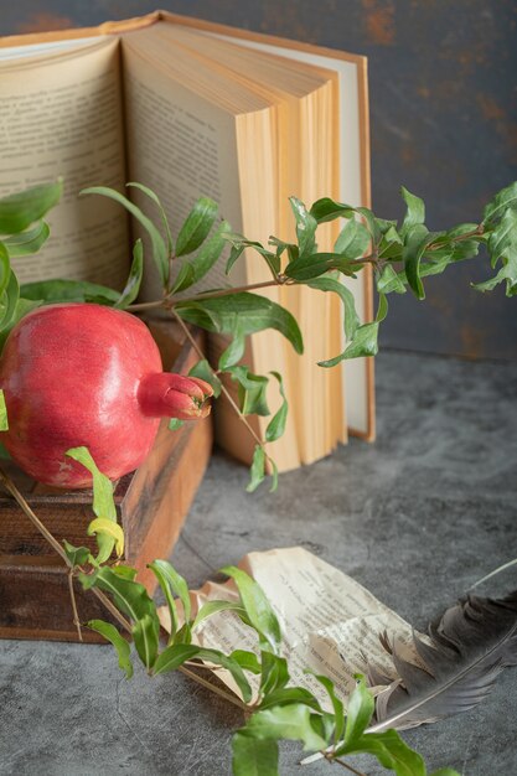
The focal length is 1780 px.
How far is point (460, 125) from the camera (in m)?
1.093
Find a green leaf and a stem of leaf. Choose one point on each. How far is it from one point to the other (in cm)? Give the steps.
Green leaf: pixel (241, 316), depth ≈ 89.8 cm
Stem of leaf: pixel (213, 372), depth ≈ 96.0 cm
Difference across the image ≈ 3.2 cm
Depth difference = 96.0 - 89.8 = 6.2 cm
Straight-line distance = √(difference across the image² + depth difference²) = √(3.2² + 6.2²) = 7.0 cm
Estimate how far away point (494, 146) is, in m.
1.089
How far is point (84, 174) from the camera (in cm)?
101.3
